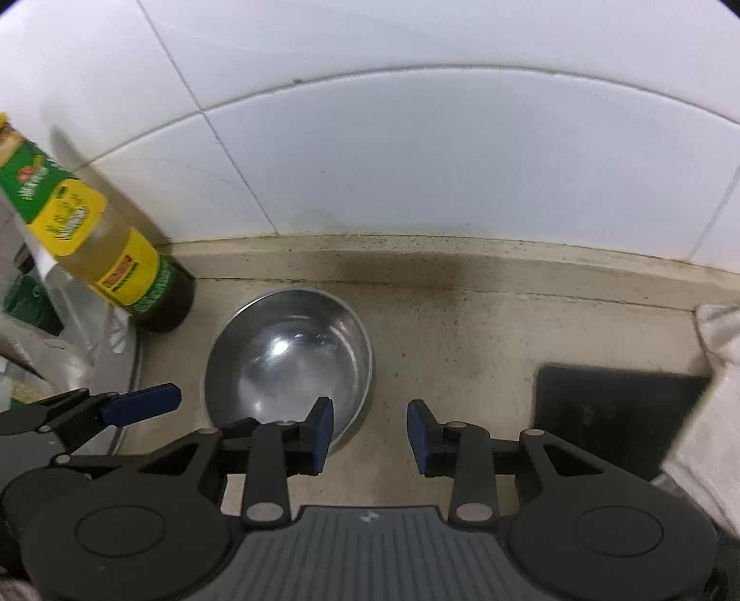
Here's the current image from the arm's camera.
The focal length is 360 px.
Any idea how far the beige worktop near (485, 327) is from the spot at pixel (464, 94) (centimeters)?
Estimated: 16.2 centimetres.
